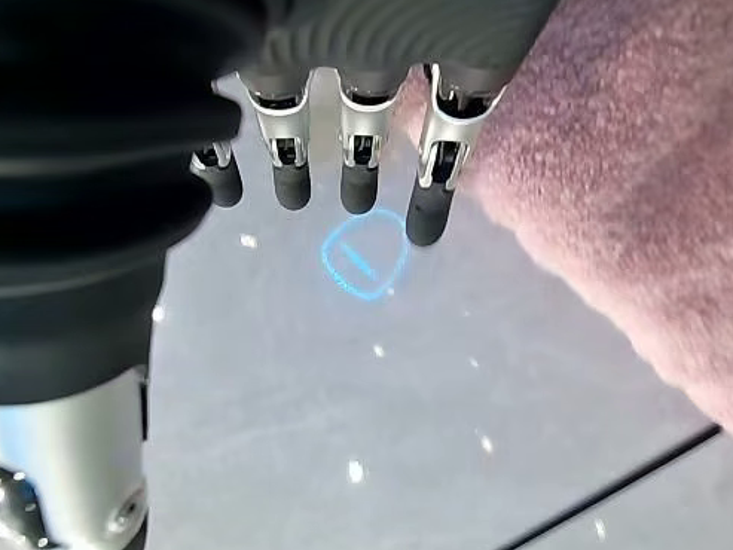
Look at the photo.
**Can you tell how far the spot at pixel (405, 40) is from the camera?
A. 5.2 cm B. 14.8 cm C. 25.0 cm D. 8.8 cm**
D. 8.8 cm

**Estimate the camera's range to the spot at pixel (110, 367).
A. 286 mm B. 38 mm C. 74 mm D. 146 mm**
C. 74 mm

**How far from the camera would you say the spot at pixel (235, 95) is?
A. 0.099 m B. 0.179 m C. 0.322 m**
B. 0.179 m

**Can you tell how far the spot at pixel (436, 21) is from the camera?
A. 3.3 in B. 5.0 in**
A. 3.3 in

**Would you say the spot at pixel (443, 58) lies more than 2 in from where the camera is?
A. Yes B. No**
A. Yes

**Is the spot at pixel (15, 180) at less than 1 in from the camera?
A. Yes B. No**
B. No

